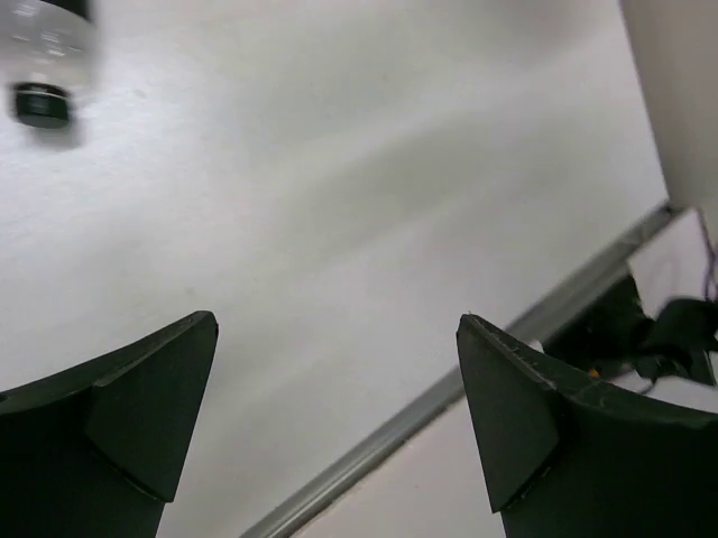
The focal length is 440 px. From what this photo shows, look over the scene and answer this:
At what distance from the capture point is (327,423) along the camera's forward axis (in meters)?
0.40

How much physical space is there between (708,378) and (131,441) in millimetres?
516

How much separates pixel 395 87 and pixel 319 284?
20.2cm

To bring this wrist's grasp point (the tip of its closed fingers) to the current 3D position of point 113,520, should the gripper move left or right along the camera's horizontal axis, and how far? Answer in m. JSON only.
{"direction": "left", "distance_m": 0.043}

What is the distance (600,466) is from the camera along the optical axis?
0.209 ft

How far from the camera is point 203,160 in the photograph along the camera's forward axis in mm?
340

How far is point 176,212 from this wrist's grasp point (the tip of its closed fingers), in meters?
0.23

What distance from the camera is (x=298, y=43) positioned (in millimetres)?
372

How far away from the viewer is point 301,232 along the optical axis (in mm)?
381

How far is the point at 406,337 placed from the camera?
0.44 metres

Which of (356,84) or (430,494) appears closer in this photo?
(356,84)

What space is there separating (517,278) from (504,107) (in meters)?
0.19

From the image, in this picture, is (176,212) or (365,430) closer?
(176,212)

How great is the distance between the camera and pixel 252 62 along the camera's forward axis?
1.163ft

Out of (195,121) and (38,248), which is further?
(195,121)

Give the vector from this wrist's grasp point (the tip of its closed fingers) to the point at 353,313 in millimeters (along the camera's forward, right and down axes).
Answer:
(259, 9, 20)

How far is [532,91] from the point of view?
506 mm

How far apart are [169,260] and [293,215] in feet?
0.35

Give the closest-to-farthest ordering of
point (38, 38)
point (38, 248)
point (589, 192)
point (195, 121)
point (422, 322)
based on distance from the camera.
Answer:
point (38, 38) → point (38, 248) → point (195, 121) → point (422, 322) → point (589, 192)

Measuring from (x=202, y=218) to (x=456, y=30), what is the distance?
32.3 centimetres

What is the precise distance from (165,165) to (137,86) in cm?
5.8

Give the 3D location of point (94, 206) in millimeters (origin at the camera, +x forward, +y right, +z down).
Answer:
(308, -180, -47)

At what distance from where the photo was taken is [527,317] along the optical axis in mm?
517

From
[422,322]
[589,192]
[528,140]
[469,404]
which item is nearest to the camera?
[469,404]

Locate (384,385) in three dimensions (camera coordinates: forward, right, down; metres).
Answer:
(0.427, 0.033, 0.108)

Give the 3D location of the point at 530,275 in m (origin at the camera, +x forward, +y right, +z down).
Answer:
(0.515, 0.210, 0.002)

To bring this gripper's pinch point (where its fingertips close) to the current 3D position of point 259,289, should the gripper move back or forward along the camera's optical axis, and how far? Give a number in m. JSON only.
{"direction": "forward", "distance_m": 0.217}
